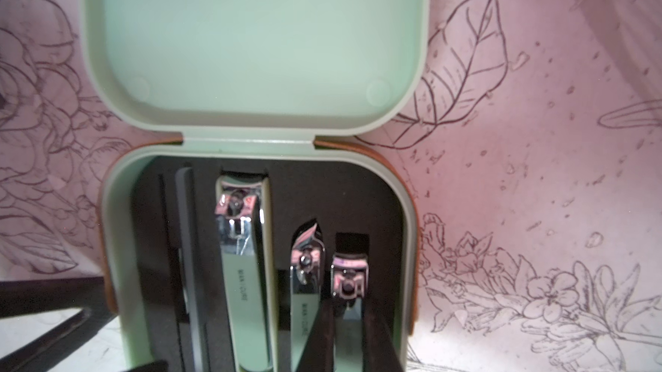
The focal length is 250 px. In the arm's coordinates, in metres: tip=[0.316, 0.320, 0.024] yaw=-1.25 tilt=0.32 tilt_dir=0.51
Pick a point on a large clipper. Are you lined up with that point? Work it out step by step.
Large clipper: at (245, 281)
Going straight down, the gripper lands at: (349, 314)
Error right in the image ~ -0.037 m
Error up in the image ~ 0.015 m
Image right, in the arm's axes = (cos(yaw), sin(yaw)) = (cos(-1.25), sin(-1.25)) = (0.315, -0.949)
Image up, in the arm's axes = (-sin(yaw), cos(yaw)) = (0.949, 0.315)
Move = error right * image right + error up * image up = -0.037 * (0.315, -0.949) + 0.015 * (0.949, 0.315) = (0.003, 0.040) m
Goal = tip + move = (0.316, 0.320) + (0.003, 0.040) = (0.319, 0.360) m
Distance to move = sqrt(0.003**2 + 0.040**2) = 0.040 m
Lined up (within 0.02 m)? 0.040 >= 0.02, so no
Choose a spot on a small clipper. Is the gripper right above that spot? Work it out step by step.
Small clipper: at (348, 277)
Going straight down, the gripper lands at: (349, 314)
Error right in the image ~ 0.000 m
Error up in the image ~ 0.016 m
Image right, in the arm's axes = (cos(yaw), sin(yaw)) = (cos(-1.25), sin(-1.25)) = (0.315, -0.949)
Image up, in the arm's axes = (-sin(yaw), cos(yaw)) = (0.949, 0.315)
Move = error right * image right + error up * image up = 0.000 * (0.315, -0.949) + 0.016 * (0.949, 0.315) = (0.015, 0.005) m
Goal = tip + move = (0.316, 0.320) + (0.015, 0.005) = (0.331, 0.325) m
Distance to move = sqrt(0.015**2 + 0.005**2) = 0.016 m
Lined up (within 0.02 m)? 0.016 < 0.02, so yes
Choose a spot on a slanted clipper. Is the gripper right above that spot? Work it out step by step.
Slanted clipper: at (305, 281)
Going straight down, the gripper lands at: (349, 314)
Error right in the image ~ -0.015 m
Error up in the image ~ 0.015 m
Image right, in the arm's axes = (cos(yaw), sin(yaw)) = (cos(-1.25), sin(-1.25)) = (0.315, -0.949)
Image up, in the arm's axes = (-sin(yaw), cos(yaw)) = (0.949, 0.315)
Move = error right * image right + error up * image up = -0.015 * (0.315, -0.949) + 0.015 * (0.949, 0.315) = (0.010, 0.019) m
Goal = tip + move = (0.316, 0.320) + (0.010, 0.019) = (0.326, 0.339) m
Distance to move = sqrt(0.010**2 + 0.019**2) = 0.021 m
Lined up (within 0.02 m)? 0.021 >= 0.02, so no
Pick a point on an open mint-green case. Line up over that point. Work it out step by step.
Open mint-green case: at (255, 39)
Going straight down, the gripper lands at: (349, 314)
Error right in the image ~ -0.033 m
Error up in the image ~ 0.092 m
Image right, in the arm's axes = (cos(yaw), sin(yaw)) = (cos(-1.25), sin(-1.25)) = (0.315, -0.949)
Image up, in the arm's axes = (-sin(yaw), cos(yaw)) = (0.949, 0.315)
Move = error right * image right + error up * image up = -0.033 * (0.315, -0.949) + 0.092 * (0.949, 0.315) = (0.077, 0.060) m
Goal = tip + move = (0.316, 0.320) + (0.077, 0.060) = (0.393, 0.380) m
Distance to move = sqrt(0.077**2 + 0.060**2) = 0.098 m
Lined up to begin with (within 0.02 m)? 0.098 >= 0.02, so no
